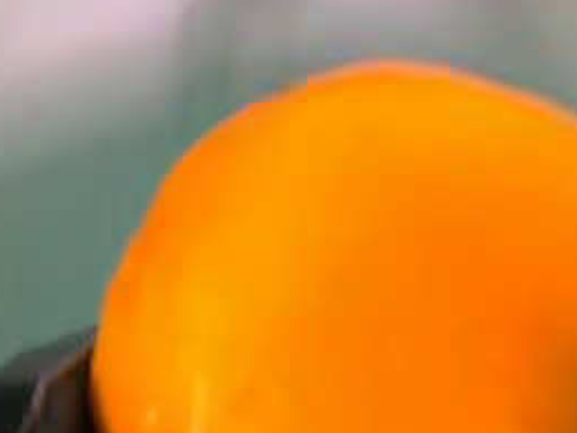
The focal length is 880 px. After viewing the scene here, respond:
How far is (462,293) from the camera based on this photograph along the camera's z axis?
75mm

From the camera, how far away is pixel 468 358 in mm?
73

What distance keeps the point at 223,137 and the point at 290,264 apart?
0.019 m

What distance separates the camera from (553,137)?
3.36 inches

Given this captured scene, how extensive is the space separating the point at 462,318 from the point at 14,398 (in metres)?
0.039

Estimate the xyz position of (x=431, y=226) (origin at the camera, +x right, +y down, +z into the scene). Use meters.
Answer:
(0.013, 0.001, 0.078)

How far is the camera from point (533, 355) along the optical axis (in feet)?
0.241

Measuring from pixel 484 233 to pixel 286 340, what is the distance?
0.020 meters

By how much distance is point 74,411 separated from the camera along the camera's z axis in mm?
80

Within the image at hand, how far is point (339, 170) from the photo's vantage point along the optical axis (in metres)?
0.080

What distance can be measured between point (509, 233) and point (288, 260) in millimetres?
20

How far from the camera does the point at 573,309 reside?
0.075 meters

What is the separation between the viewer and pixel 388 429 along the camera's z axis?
71 millimetres

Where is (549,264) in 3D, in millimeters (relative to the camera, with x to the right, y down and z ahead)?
(23, 4, 77)

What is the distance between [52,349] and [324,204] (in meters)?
0.031

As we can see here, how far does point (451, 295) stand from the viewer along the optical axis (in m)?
0.075

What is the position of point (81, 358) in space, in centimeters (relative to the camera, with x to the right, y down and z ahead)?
(-2.0, 1.4, 8.5)
